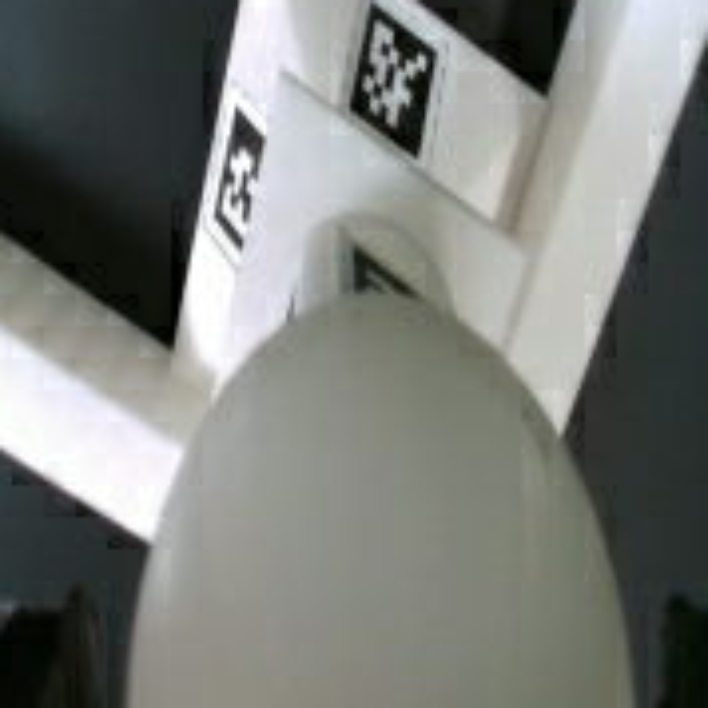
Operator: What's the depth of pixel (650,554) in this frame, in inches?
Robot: 8.9 inches
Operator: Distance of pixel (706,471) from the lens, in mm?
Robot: 218 millimeters
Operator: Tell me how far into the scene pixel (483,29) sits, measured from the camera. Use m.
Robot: 0.183 meters
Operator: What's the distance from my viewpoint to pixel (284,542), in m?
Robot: 0.067 meters
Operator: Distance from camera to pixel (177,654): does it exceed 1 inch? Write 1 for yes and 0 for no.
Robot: 1
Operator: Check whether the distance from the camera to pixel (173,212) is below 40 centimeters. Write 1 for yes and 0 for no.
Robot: 1
